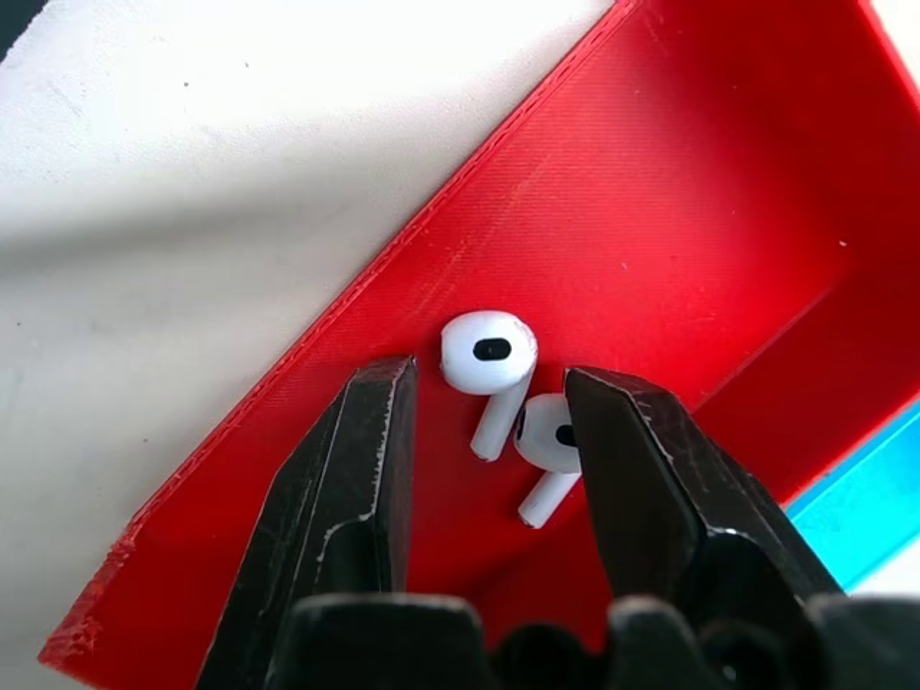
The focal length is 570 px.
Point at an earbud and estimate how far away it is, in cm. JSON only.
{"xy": [486, 345], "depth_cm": 9.1}
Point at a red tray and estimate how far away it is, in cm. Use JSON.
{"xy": [695, 207], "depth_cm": 10.1}
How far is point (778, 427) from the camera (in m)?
0.10
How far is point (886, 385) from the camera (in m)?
0.09
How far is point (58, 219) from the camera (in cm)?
9.3
